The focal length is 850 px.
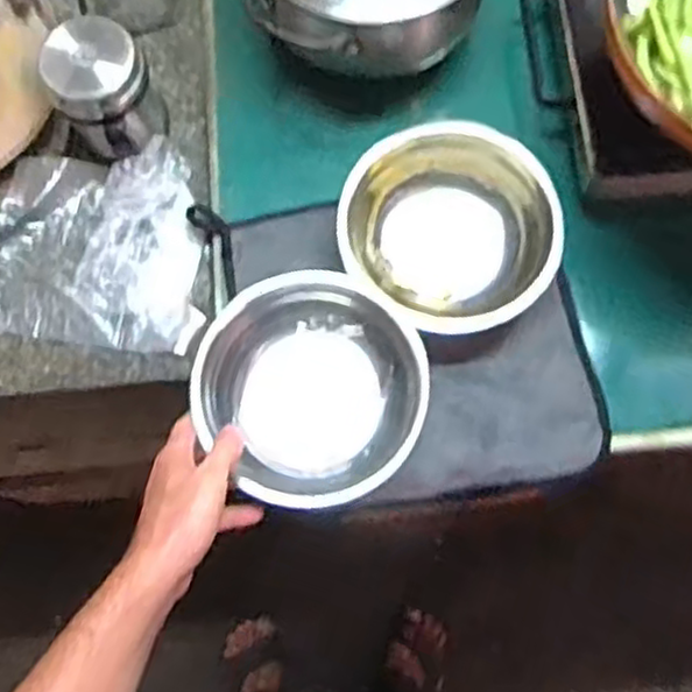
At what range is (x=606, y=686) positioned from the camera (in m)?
1.43

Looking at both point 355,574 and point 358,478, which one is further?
point 355,574

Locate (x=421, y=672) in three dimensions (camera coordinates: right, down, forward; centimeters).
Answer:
(12.5, 54.2, 144.3)

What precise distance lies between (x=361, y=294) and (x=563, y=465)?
0.22m

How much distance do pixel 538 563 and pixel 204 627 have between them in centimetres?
58.5

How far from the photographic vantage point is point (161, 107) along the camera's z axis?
0.82 m

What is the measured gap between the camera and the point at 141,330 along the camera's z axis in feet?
2.56

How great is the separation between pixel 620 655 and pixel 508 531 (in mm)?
261

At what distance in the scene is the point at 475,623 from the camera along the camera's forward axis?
4.948 ft

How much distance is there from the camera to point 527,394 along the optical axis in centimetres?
73.3

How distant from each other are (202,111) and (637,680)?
1139 mm

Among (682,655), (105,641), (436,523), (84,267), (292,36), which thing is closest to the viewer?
(105,641)

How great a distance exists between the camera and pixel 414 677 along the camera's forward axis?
56.69 inches

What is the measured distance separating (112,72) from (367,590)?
1.07m

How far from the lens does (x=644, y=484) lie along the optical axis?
1.41 meters

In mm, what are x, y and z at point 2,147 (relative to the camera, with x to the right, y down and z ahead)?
(-317, -184, 783)

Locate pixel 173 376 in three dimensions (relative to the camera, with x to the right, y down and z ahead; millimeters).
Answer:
(-159, 28, 787)

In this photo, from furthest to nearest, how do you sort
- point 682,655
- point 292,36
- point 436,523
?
point 436,523 → point 682,655 → point 292,36

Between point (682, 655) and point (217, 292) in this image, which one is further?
point (682, 655)

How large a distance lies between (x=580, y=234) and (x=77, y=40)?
517 millimetres

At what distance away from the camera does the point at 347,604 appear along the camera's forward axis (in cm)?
152.6

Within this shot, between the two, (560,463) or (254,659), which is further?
(254,659)

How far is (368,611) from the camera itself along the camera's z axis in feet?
5.01
